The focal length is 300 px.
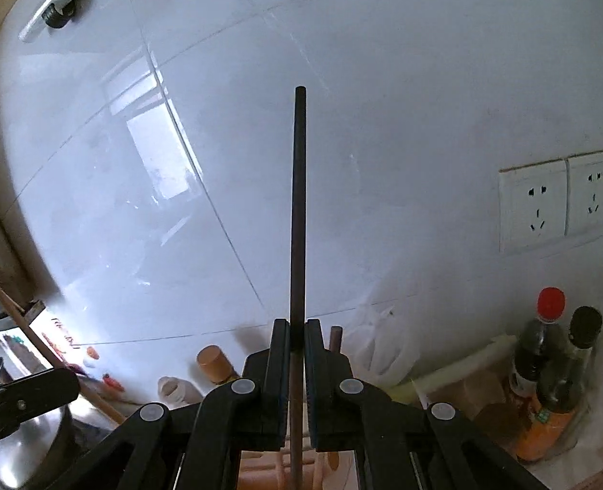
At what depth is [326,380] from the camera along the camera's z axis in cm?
8.1

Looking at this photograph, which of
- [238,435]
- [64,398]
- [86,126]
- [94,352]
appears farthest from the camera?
[94,352]

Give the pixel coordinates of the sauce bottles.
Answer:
[553, 386]

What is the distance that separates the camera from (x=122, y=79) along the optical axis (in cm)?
21.6

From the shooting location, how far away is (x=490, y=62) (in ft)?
0.573

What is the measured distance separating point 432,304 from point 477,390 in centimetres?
13.0

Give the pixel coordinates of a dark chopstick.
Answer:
[299, 213]

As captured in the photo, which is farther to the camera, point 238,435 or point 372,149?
point 372,149

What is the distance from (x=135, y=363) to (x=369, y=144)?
49.0cm

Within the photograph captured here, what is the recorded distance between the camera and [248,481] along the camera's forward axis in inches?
7.69

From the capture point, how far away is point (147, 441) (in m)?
0.053

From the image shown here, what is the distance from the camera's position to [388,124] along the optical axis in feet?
0.713

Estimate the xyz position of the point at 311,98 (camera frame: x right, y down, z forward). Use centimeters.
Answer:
(0.8, -11.6, 21.6)

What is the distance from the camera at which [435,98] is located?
20.0 centimetres

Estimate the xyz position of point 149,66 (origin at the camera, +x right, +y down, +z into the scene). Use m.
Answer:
(-0.138, -0.165, 0.210)

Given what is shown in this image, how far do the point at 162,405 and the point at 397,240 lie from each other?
0.784 ft

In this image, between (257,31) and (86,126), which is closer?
(257,31)

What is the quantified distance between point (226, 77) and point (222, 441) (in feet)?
0.806

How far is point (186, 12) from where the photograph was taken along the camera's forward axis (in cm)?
18.4
